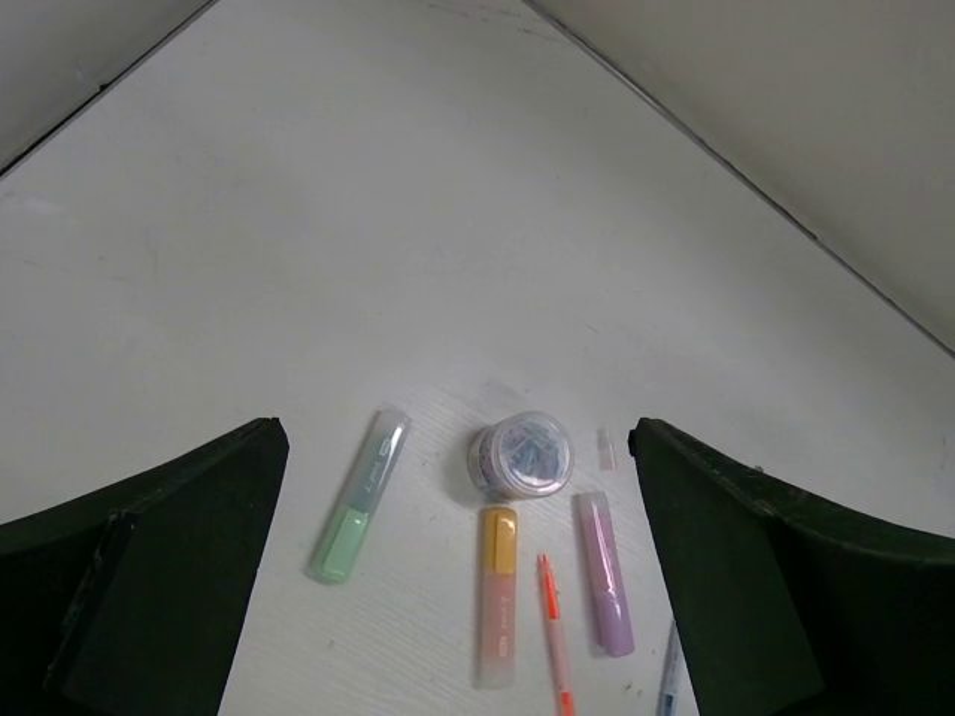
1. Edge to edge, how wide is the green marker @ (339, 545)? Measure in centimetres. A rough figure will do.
2 cm.
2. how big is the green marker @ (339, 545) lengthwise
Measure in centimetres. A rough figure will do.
12 cm.
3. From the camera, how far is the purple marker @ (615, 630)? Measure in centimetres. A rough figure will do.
42 cm.
